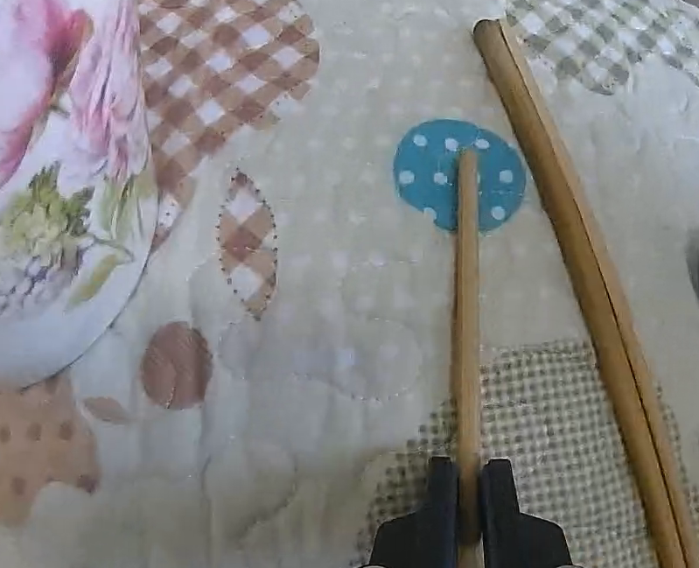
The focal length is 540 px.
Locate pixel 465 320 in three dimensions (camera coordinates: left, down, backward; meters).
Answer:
(-0.030, 0.009, -0.138)

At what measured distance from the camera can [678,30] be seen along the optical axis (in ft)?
0.675

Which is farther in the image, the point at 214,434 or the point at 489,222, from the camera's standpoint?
the point at 489,222

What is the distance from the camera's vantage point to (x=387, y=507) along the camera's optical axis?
0.118 metres

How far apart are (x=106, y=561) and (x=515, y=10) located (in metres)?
0.232

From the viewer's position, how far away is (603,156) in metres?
0.168

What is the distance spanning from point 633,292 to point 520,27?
0.115m

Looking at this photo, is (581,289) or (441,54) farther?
(441,54)

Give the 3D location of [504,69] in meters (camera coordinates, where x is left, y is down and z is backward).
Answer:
(-0.050, -0.076, -0.172)

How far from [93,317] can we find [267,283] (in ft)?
0.151

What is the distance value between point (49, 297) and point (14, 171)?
0.123 feet

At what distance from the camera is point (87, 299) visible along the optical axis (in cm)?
11.4

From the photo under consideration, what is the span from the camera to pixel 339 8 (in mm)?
184

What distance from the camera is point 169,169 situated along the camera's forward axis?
0.499 feet

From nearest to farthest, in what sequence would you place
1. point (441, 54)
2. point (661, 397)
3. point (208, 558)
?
1. point (208, 558)
2. point (661, 397)
3. point (441, 54)

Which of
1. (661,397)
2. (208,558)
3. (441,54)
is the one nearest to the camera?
(208,558)

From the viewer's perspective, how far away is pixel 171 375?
128mm

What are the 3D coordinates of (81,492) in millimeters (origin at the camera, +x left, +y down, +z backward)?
(69, 47, -115)

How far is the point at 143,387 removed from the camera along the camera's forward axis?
4.97 inches

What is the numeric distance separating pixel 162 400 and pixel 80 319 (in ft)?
0.093

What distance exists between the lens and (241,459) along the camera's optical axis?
0.397 feet

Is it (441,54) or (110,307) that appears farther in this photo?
(441,54)
